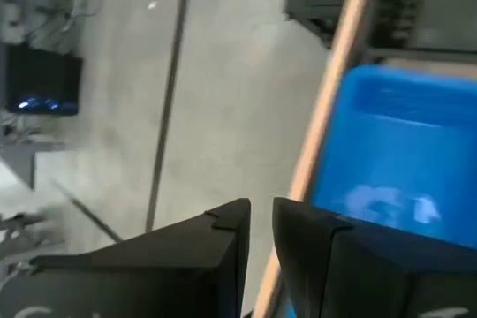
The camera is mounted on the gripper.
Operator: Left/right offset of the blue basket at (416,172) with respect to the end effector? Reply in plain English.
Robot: Centering the tool tip on the blue basket calls for a sideways translation of 10.8cm right.
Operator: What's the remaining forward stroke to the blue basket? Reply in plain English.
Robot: Projected onto the approach axis, the distance from the fingertips to the blue basket comes to 7.6cm.
